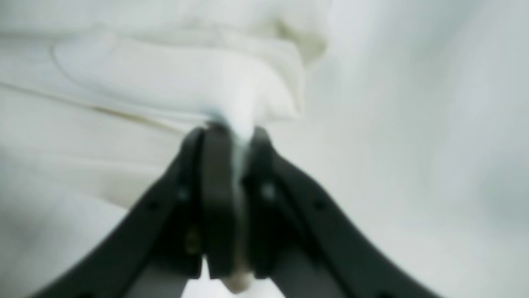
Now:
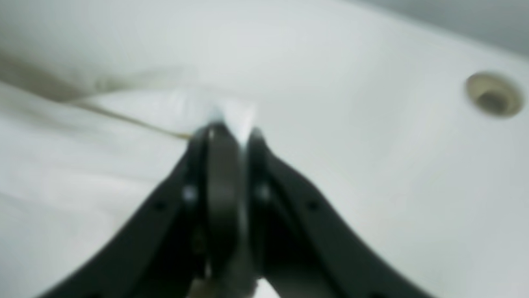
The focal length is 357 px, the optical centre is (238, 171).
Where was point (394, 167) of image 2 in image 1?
out of view
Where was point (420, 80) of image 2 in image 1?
out of view
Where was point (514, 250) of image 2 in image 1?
out of view
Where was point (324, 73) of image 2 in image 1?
out of view
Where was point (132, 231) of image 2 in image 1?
on the gripper
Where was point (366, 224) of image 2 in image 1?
out of view
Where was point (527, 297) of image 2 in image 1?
out of view
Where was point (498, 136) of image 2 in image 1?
out of view
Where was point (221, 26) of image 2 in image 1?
out of view
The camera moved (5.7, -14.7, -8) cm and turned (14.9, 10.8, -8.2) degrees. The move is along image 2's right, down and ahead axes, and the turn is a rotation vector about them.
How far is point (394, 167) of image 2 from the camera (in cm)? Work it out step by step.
Match in image 1: out of view, so can't triangulate
Depth ≈ 38.3 cm
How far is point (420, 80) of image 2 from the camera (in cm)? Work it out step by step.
Match in image 1: out of view, so can't triangulate
Depth ≈ 42.3 cm
